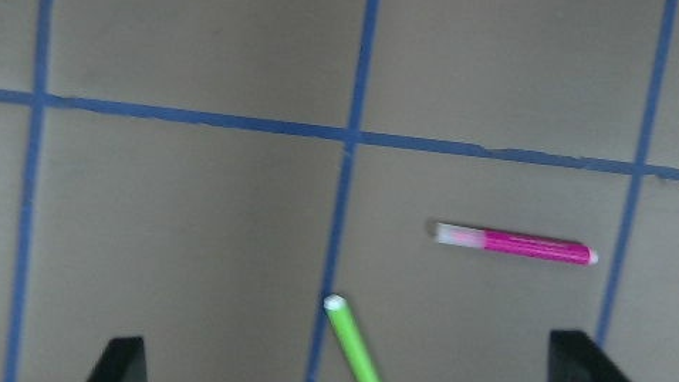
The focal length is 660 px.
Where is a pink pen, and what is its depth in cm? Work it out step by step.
Location: (456, 235)
Edge pixels: (431, 231), (597, 256)
Size in pixels = √((597 − 431)² + (256 − 231)²) = 168 px
Real size ≈ 13.9 cm
Distance = focal length × real size / size in pixels = 660 × 13.9 / 168 = 54.6 cm
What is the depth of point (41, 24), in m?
0.486
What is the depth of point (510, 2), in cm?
51.2
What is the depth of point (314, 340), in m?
0.540
